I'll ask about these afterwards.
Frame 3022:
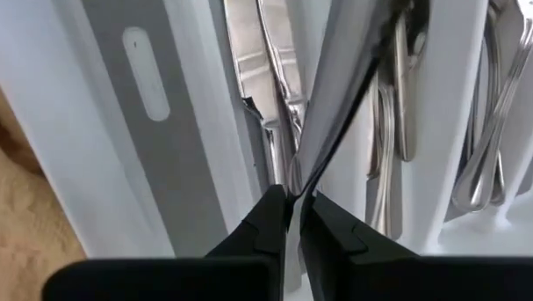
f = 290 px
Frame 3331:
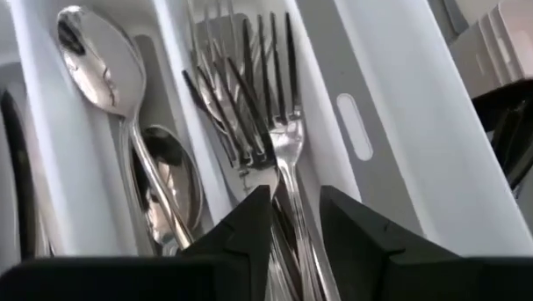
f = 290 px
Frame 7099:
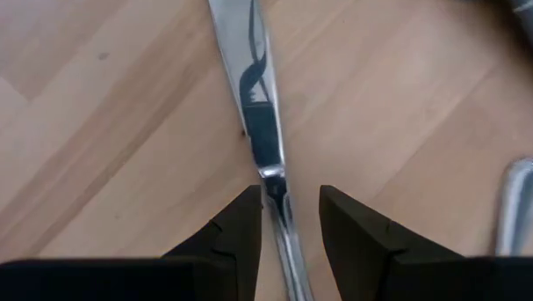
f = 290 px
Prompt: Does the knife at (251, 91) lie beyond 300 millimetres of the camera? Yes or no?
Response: No.

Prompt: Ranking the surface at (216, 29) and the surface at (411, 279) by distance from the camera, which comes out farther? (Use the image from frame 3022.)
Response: The surface at (216, 29).

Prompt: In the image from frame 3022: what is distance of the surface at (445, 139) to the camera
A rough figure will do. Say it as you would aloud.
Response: One hundred fifty-seven millimetres.

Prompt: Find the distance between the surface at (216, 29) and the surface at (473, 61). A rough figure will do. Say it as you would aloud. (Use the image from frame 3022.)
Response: One hundred twenty-two millimetres.

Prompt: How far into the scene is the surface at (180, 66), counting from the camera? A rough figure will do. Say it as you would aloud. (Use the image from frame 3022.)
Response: One hundred thirty-two millimetres.

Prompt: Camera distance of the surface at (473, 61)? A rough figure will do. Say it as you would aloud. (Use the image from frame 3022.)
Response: One hundred thirty-five millimetres.

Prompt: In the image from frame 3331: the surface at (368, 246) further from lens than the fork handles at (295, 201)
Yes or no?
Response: No.

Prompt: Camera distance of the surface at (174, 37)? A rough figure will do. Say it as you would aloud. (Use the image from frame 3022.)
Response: One hundred twenty-eight millimetres.

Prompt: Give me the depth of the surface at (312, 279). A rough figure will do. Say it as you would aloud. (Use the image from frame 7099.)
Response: One hundred thirty-eight millimetres.

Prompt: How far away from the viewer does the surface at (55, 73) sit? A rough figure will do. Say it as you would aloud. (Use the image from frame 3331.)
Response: One hundred twenty-nine millimetres.

